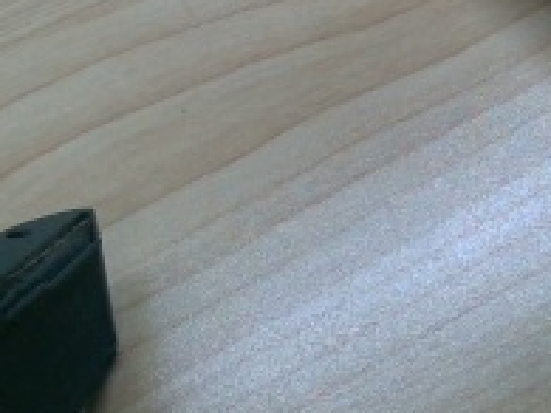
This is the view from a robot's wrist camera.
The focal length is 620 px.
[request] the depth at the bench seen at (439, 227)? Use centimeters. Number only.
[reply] 10.4
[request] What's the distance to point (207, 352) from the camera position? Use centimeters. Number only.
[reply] 10.0
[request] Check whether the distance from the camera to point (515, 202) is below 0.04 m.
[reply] No
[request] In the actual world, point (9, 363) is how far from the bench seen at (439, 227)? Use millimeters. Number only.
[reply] 67
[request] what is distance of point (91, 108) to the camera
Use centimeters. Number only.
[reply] 12.2
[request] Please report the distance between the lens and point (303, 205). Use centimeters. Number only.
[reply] 10.9
